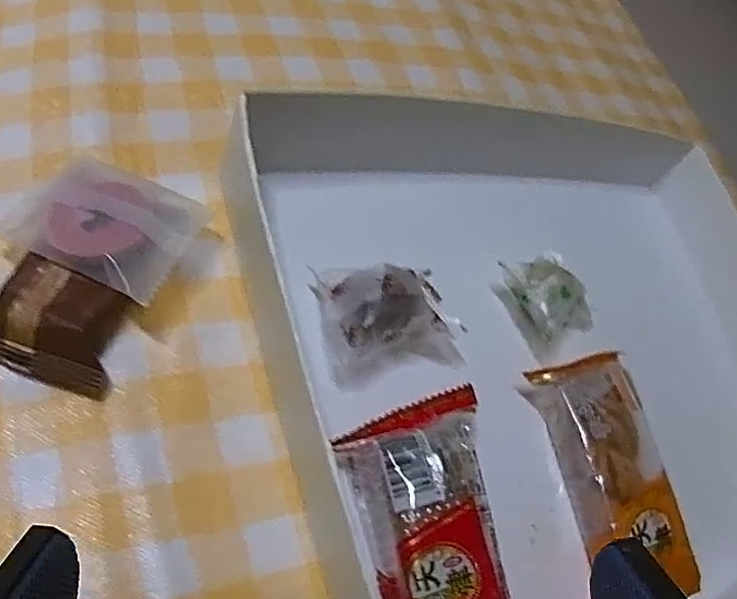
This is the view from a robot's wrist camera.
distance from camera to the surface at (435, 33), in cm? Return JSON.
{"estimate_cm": 37.3}
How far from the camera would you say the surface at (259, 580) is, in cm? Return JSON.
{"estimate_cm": 18.6}
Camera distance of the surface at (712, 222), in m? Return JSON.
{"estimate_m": 0.364}
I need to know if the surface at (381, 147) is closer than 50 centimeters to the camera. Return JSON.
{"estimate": true}
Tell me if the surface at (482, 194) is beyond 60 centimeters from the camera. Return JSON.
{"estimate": false}
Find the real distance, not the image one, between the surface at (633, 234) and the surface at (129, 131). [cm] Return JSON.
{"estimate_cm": 28.9}
